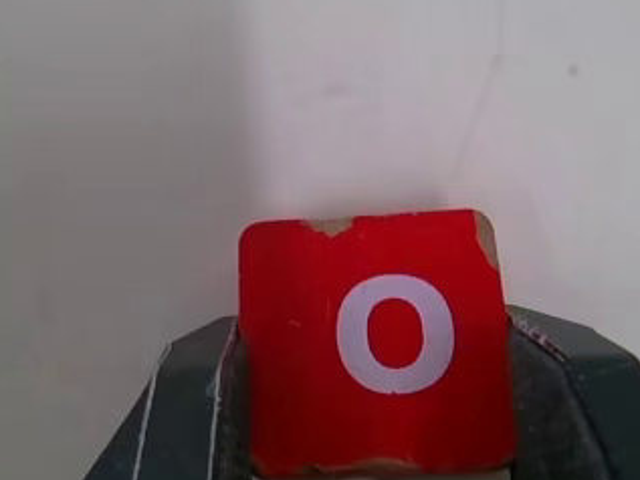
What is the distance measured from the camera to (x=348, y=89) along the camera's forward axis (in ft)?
0.392

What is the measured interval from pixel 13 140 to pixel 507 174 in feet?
0.235

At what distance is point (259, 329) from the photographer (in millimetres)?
94

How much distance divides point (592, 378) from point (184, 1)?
0.271 ft

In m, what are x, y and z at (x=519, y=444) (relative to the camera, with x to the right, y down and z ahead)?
(0.022, 0.023, 0.088)

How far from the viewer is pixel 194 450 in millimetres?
67

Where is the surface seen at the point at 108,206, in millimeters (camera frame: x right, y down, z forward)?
(-30, -5, 112)

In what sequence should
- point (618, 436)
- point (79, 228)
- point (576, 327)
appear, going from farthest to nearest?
1. point (79, 228)
2. point (576, 327)
3. point (618, 436)

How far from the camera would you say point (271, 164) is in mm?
116

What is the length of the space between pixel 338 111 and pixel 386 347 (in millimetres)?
41

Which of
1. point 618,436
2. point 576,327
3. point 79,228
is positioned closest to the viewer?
point 618,436

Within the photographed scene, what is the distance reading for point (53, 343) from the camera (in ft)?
0.346

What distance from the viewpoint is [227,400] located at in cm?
7.6

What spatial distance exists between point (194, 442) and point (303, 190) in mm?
54

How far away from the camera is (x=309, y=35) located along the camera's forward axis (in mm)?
122

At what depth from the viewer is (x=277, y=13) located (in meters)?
0.122

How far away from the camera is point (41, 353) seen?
10.5 cm

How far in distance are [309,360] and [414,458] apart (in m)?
0.016

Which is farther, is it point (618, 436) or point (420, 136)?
point (420, 136)

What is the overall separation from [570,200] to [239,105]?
4.9cm

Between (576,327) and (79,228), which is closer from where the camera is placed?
(576,327)

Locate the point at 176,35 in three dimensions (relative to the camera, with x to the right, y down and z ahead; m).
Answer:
(-0.022, -0.031, 0.121)
